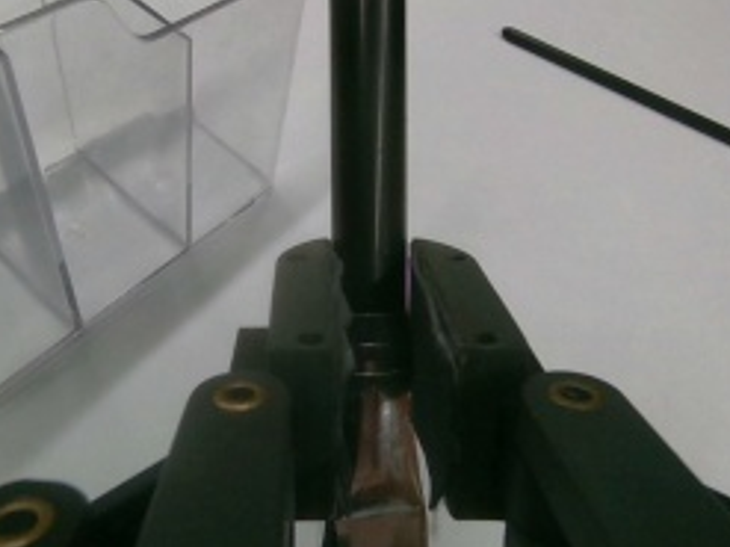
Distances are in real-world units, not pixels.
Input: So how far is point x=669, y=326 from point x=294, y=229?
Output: around 0.132m
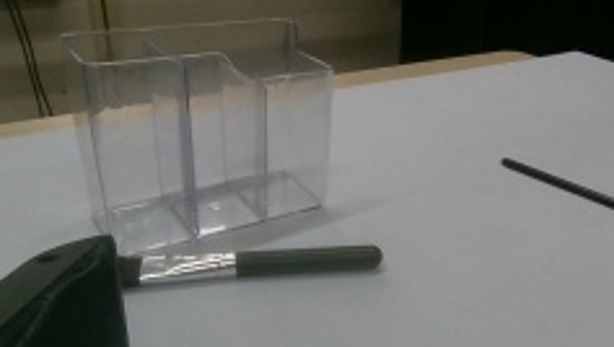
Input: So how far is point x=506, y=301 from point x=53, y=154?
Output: around 0.313m
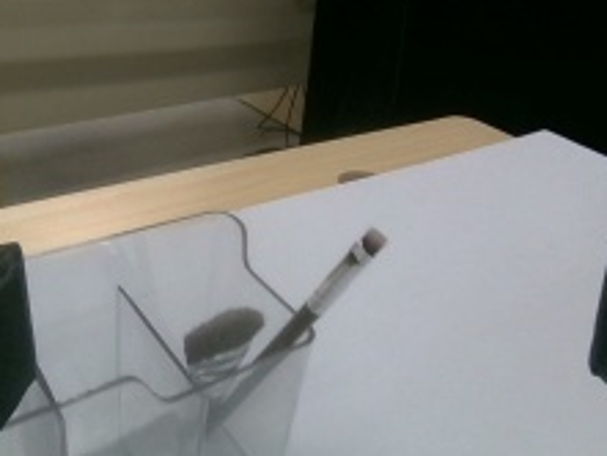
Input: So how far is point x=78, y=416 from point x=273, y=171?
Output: around 0.398m
